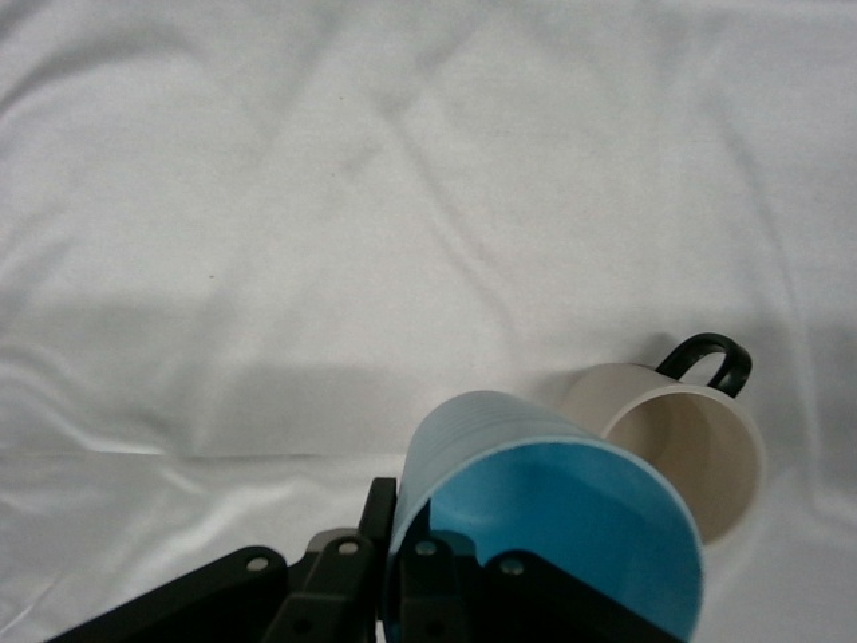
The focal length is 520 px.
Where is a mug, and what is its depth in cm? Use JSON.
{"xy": [506, 476], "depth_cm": 20.7}
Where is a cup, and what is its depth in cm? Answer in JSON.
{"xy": [691, 432], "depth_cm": 31.3}
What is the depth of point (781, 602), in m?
0.37
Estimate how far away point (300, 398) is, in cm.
34.6
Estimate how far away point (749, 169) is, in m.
0.33
